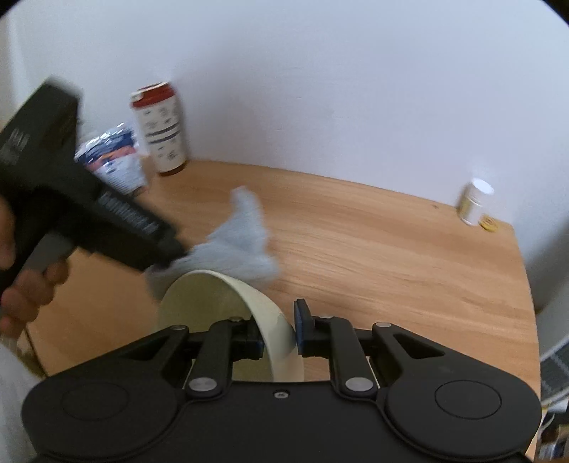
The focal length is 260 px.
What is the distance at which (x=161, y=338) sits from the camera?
82 millimetres

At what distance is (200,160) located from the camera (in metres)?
0.524

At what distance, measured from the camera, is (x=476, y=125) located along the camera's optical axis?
0.281m

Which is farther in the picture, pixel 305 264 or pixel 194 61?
pixel 194 61

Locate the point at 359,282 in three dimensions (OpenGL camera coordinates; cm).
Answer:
(8.8, -3.8, -30.0)

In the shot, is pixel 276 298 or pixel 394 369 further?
pixel 276 298

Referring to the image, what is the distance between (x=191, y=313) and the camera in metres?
0.162

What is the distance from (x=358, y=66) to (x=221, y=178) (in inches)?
11.97

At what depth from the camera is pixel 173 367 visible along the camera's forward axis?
6.9cm

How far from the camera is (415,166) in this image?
372 mm

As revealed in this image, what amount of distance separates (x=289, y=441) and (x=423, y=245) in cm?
35.1

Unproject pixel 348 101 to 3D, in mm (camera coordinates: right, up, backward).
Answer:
(95, 220, -343)

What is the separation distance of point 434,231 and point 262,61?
369 millimetres

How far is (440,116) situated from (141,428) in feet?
1.410

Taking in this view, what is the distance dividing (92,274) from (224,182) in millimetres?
273

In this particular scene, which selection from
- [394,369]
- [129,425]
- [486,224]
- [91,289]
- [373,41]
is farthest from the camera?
[486,224]

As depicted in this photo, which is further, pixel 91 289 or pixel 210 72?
pixel 210 72

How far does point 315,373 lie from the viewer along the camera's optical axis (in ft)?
0.699

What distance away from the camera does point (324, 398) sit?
0.054 metres

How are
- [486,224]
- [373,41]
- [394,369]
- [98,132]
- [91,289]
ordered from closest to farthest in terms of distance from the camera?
[394,369], [373,41], [91,289], [486,224], [98,132]

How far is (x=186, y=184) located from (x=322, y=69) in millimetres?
311

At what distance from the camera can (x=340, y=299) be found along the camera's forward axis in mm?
285

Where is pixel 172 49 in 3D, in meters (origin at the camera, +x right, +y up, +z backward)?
(-0.205, 0.368, -0.354)
